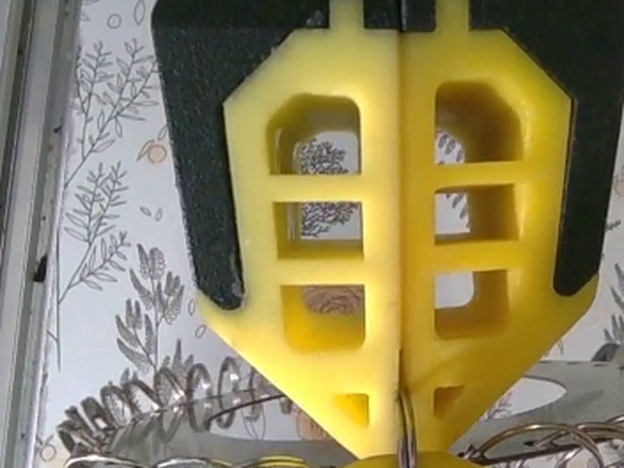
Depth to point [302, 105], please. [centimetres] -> 8.3 centimetres.
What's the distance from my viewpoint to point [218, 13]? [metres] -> 0.076 metres.
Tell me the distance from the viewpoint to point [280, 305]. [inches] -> 3.5 inches.
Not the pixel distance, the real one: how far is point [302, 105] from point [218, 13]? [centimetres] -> 1.4 centimetres.
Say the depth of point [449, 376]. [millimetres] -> 93 millimetres.
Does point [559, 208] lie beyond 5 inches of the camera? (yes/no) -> No.
